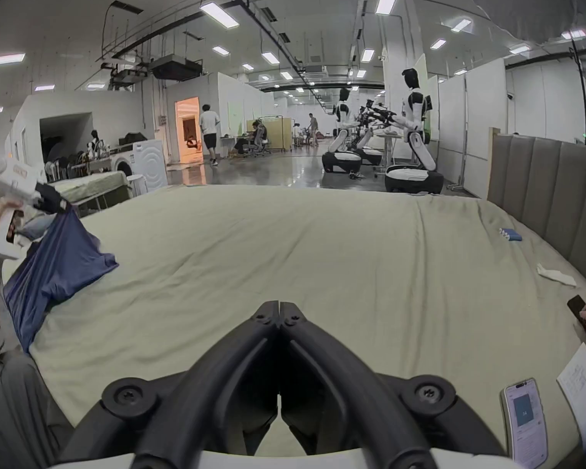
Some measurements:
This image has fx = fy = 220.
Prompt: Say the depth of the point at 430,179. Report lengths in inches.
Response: 83.2in

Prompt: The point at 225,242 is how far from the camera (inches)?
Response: 21.8in

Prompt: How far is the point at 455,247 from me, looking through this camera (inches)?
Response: 19.2in

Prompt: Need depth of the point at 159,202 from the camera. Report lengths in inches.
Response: 36.6in

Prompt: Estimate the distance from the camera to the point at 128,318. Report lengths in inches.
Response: 11.4in

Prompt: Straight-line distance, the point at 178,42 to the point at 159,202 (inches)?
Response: 344.5in

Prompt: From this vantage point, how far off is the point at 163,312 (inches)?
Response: 12.5in

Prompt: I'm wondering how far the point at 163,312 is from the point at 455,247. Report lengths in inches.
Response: 26.9in

